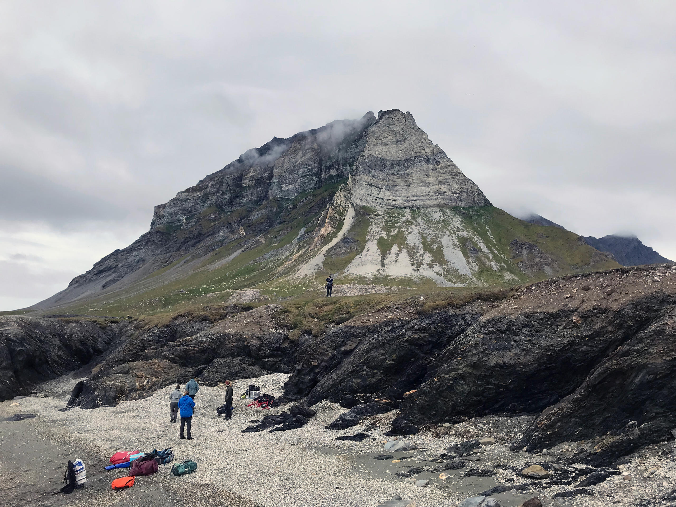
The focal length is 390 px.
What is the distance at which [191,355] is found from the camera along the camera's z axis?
41.5 metres

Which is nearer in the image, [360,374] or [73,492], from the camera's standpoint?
[73,492]

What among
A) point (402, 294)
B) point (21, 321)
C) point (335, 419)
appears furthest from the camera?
point (21, 321)

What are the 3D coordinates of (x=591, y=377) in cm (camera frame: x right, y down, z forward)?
(1147, 561, 1742)

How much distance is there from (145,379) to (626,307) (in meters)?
38.7

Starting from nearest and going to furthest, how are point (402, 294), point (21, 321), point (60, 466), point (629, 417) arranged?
point (629, 417) → point (60, 466) → point (402, 294) → point (21, 321)

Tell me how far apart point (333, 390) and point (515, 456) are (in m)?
15.0

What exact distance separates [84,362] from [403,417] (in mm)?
51905

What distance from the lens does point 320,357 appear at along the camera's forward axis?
108 feet

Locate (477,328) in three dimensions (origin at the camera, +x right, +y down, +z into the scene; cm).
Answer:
(887, 475, 2445)

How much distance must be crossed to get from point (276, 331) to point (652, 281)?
109 feet

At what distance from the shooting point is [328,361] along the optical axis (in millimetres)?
32562

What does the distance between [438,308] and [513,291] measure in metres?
5.50

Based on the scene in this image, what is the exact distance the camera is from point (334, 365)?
32031 millimetres

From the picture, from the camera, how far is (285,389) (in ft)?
108

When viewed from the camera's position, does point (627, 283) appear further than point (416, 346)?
No

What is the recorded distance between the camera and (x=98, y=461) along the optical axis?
21.0 m

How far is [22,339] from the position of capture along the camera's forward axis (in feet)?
151

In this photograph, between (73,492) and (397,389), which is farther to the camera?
(397,389)

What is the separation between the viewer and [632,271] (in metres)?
21.8

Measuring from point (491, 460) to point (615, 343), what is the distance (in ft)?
29.4

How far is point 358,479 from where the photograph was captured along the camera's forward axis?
16.4 meters

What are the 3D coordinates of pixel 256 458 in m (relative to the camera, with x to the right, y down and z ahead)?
(-4.29, 10.69, 20.16)
